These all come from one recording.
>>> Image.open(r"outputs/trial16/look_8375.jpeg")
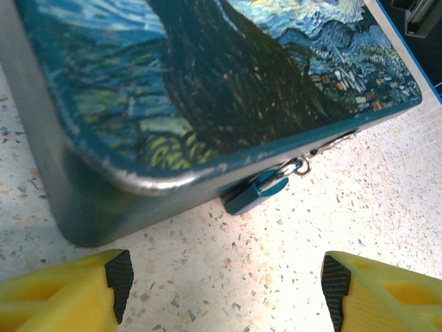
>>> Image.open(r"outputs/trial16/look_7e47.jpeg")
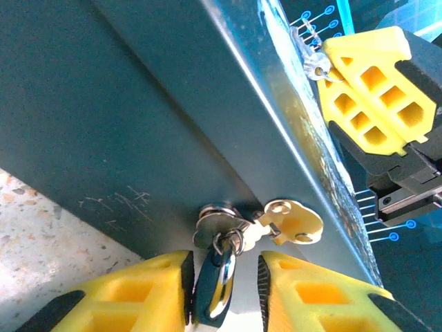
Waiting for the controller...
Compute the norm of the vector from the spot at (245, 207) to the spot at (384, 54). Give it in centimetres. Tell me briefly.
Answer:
Best guess: 9.9cm.
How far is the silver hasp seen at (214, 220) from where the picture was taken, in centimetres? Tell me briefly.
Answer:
Roughly 7.8cm.
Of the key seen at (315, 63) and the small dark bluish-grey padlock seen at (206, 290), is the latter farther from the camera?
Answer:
nope
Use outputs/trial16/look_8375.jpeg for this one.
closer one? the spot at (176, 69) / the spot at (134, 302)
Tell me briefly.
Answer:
Looks like the spot at (176, 69).
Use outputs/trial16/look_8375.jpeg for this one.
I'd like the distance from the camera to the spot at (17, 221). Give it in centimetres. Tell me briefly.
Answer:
Looks like 9.2cm.
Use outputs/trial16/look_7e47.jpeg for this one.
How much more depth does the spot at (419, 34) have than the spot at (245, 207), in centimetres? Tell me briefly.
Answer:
Roughly 48.8cm.
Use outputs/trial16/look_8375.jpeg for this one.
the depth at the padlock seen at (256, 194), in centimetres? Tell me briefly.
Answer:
That's 11.4cm.
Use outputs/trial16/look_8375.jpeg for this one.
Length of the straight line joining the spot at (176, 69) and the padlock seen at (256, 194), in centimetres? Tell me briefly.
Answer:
Somewhere around 6.9cm.
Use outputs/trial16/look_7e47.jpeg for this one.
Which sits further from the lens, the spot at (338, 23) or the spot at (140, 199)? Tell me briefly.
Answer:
It's the spot at (338, 23).
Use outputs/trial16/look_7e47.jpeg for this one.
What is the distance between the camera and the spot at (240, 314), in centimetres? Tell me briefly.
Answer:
Roughly 14.7cm from the viewpoint.
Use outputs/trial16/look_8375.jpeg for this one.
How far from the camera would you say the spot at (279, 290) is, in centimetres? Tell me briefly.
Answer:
It's about 13.5cm away.
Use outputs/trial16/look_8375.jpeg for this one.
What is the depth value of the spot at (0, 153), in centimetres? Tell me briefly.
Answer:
Estimated at 9.7cm.
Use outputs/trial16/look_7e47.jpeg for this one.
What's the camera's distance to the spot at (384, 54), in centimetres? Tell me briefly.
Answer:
About 11.8cm.
